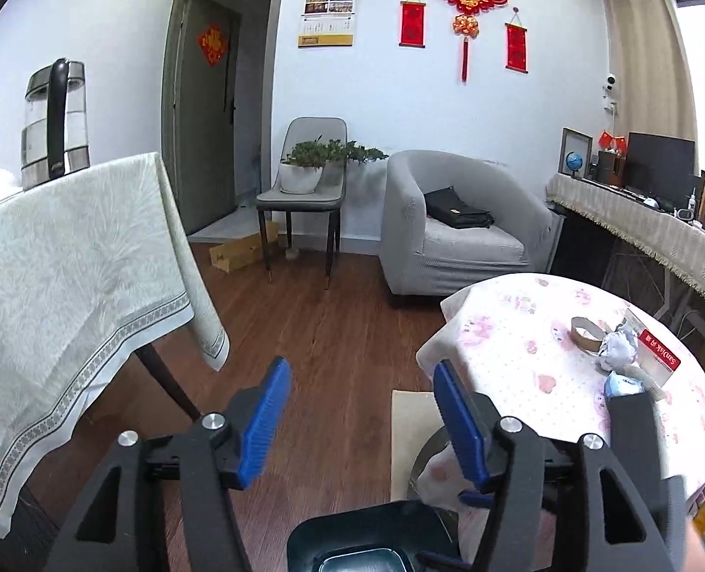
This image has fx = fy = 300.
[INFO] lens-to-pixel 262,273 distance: 1602 millimetres
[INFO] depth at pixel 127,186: 324 millimetres
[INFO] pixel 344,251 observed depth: 1886 millimetres
